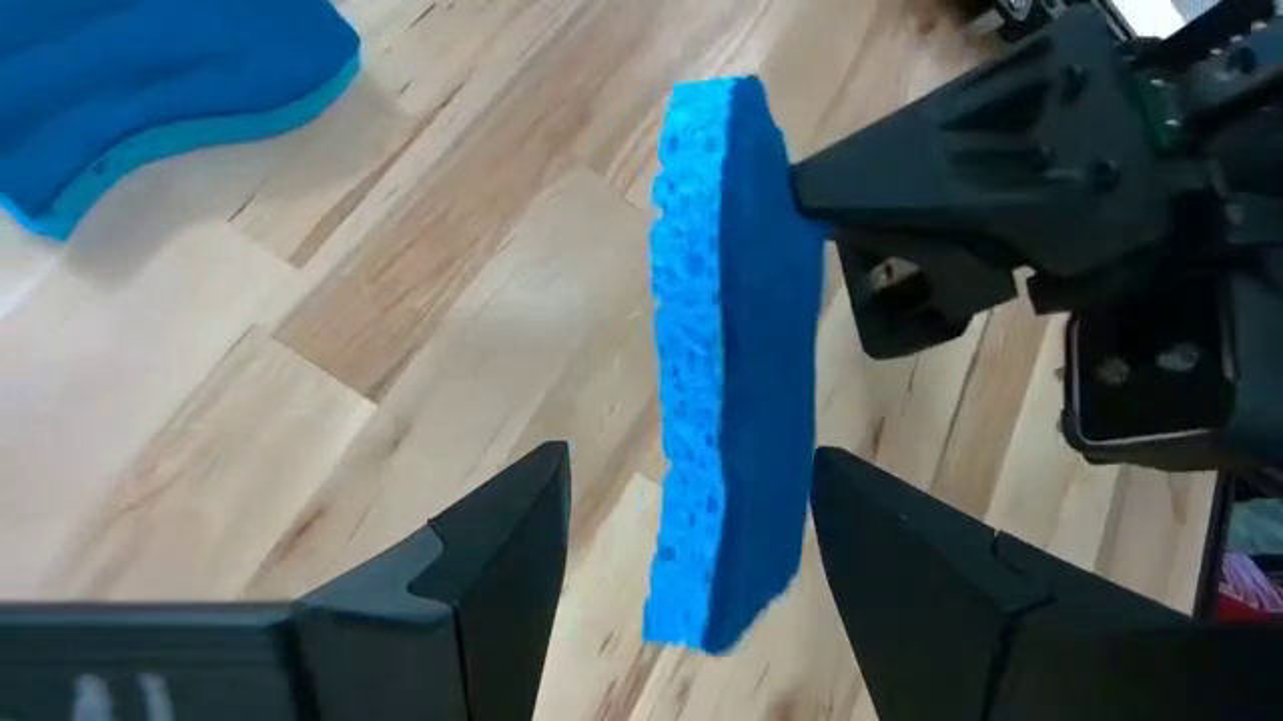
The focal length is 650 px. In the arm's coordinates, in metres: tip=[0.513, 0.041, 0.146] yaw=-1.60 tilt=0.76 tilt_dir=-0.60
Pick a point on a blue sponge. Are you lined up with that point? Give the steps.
Blue sponge: pixel (736, 249)
Spot straight below the gripper: (502, 513)
Offset right in the picture ≈ 0.009 m
Offset up in the picture ≈ 0.044 m
Picture right, in the arm's axes = (cos(yaw), sin(yaw)) = (cos(-1.60), sin(-1.60)) = (-0.029, -1.000)
Picture up, in the arm's axes = (-sin(yaw), cos(yaw)) = (1.000, -0.029)
Move = offset right × picture right + offset up × picture up = 0.009 × (-0.029, -1.000) + 0.044 × (1.000, -0.029) = (0.044, -0.010) m
Target = tip + move = (0.513, 0.041) + (0.044, -0.010) = (0.557, 0.031) m
Distance to move = √(0.044² + (-0.010)²) = 0.045 m
Lined up (within 0.02 m)? 0.045 ≥ 0.02, so no
